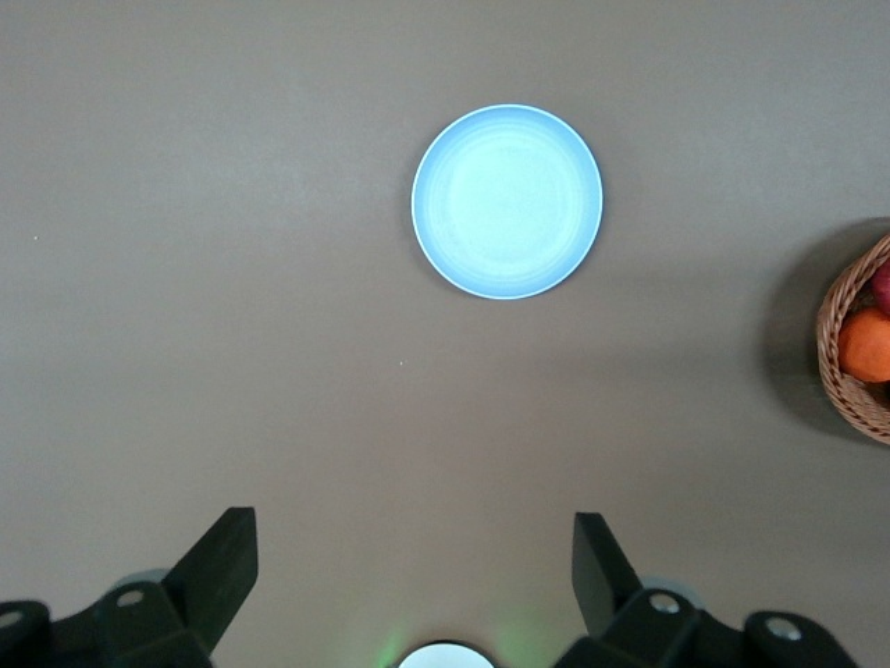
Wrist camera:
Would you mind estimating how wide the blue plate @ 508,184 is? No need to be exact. Probably around 198 mm.
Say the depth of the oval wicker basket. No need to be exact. I'd estimate 568 mm.
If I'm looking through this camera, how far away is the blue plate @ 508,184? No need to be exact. Around 576 mm.
